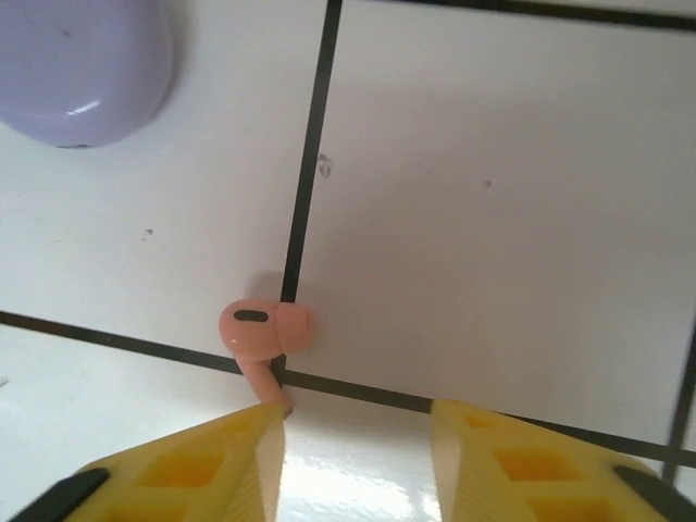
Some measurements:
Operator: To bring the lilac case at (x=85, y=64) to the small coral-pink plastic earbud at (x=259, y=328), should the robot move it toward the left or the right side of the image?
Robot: Right.
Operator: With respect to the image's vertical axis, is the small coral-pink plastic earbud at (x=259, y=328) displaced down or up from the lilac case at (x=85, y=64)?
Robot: Down.
